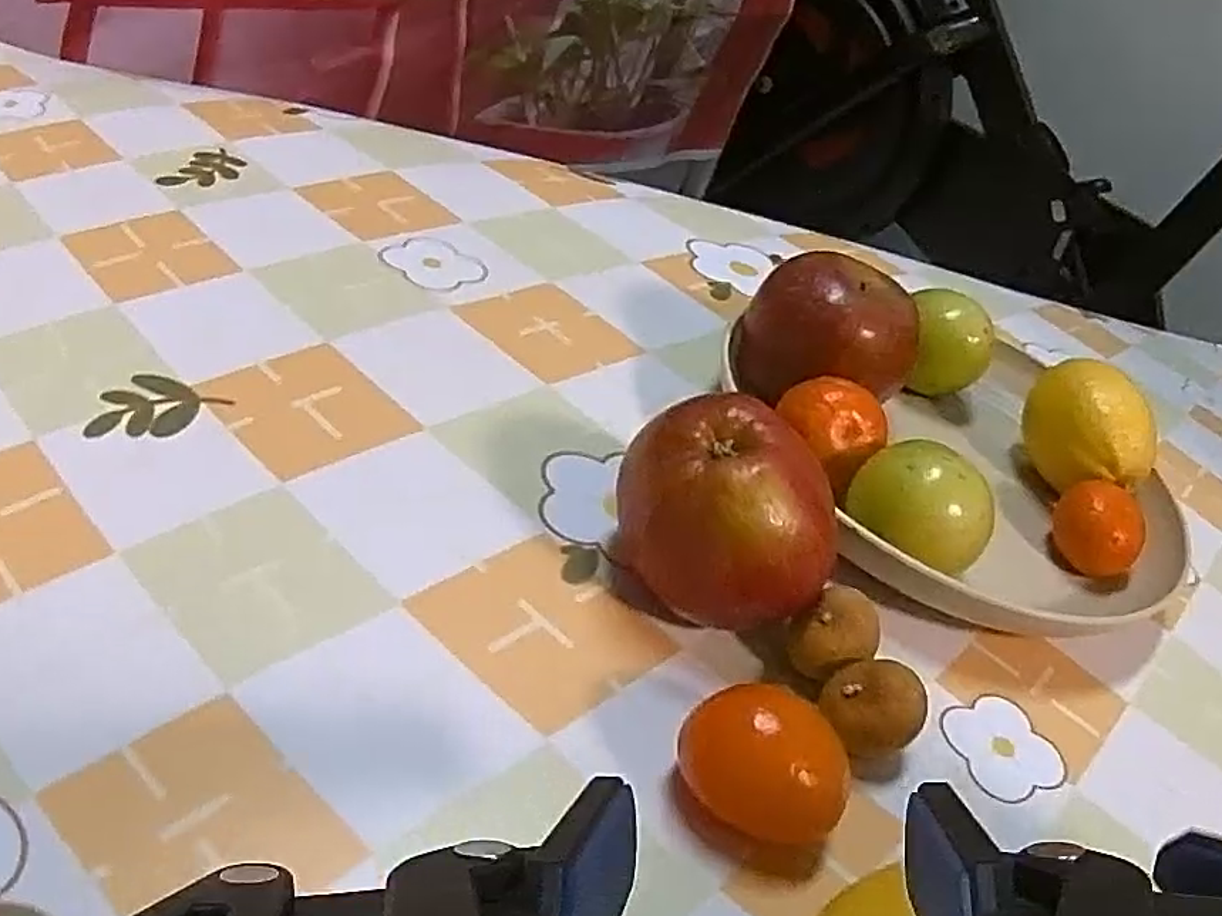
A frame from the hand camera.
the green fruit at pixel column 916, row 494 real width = 1.8 inches
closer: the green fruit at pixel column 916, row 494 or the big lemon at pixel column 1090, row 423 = the green fruit
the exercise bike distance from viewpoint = 55.1 inches
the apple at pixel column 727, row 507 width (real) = 2.3 inches
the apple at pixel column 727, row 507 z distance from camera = 10.5 inches
